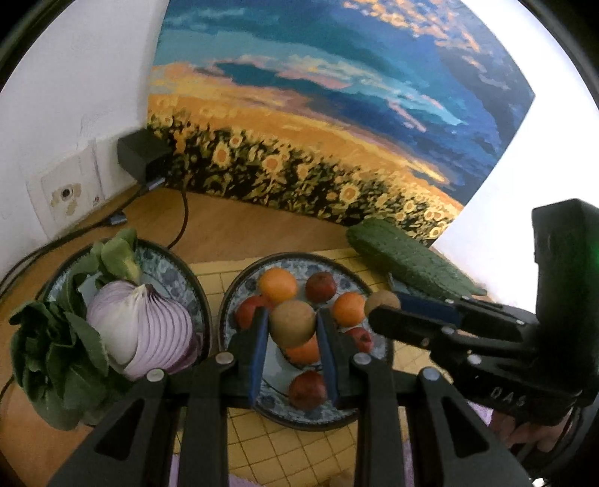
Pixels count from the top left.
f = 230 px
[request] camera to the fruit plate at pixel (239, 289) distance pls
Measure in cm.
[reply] It's roughly 20.3 cm from the lens.
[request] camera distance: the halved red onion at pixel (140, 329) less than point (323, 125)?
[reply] yes
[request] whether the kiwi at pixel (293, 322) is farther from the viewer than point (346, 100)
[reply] no
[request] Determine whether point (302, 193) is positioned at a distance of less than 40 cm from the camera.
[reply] yes
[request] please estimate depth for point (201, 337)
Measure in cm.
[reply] Estimated at 16.6 cm.
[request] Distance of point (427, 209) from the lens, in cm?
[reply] Point (427, 209) sits about 31.8 cm away.
